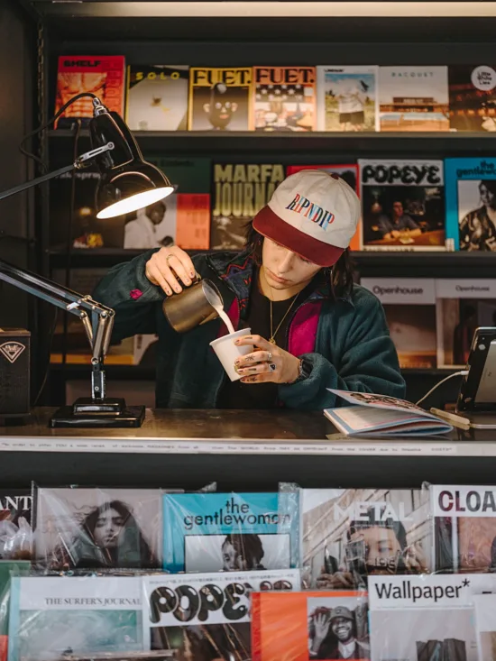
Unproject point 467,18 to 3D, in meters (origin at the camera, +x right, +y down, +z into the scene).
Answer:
(0.83, -1.17, 2.51)

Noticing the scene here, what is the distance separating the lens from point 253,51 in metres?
2.83

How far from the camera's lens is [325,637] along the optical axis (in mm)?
1116

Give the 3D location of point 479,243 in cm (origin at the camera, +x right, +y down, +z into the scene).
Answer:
(94, -35, 270)

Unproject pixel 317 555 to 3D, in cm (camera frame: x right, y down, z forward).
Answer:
(12, 40, 119)

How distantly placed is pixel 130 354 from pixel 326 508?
1730mm

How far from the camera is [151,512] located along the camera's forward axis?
3.93ft

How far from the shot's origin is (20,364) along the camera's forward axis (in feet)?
4.09

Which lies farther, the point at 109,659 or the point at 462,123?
the point at 462,123

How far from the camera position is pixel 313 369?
56.9 inches

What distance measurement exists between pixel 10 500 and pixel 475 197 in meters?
2.24

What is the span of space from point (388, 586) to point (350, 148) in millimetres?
2029

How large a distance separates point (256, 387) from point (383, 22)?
1657 mm

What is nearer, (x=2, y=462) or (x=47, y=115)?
(x=2, y=462)

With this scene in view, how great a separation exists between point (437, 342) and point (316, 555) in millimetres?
1780

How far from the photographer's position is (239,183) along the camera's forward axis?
9.15ft

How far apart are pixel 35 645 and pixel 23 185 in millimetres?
791

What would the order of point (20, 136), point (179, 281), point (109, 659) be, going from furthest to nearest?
point (20, 136)
point (179, 281)
point (109, 659)

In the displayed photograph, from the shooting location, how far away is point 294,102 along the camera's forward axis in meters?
2.65

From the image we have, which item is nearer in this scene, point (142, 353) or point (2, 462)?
point (2, 462)

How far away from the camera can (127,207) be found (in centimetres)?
135

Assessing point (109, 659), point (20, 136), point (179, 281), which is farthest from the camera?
point (20, 136)

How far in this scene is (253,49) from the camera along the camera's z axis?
2.83 m
